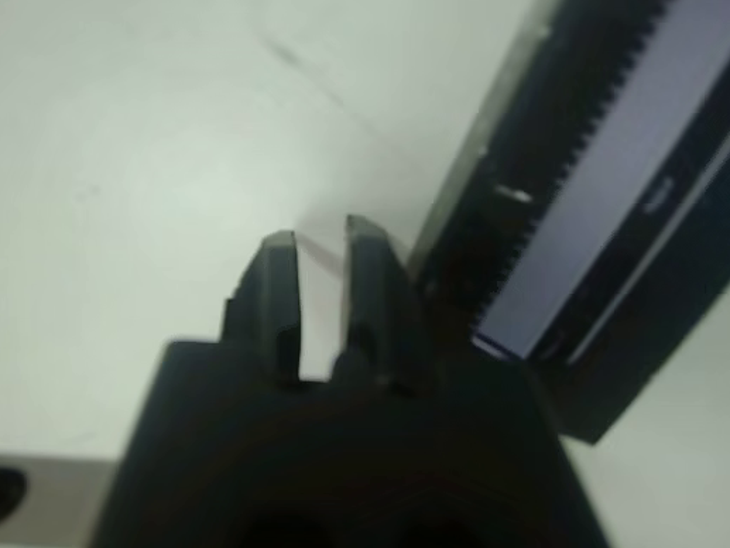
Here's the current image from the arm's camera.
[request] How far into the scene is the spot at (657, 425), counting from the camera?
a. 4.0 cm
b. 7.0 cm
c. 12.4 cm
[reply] c. 12.4 cm
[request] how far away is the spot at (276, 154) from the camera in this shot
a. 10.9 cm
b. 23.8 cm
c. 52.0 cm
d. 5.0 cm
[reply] a. 10.9 cm
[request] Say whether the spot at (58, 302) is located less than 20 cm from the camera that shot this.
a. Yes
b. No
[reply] a. Yes
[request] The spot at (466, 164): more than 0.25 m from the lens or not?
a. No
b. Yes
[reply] a. No
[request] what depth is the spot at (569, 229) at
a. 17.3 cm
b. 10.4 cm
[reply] b. 10.4 cm
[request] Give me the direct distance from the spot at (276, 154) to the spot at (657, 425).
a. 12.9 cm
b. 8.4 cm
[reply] a. 12.9 cm
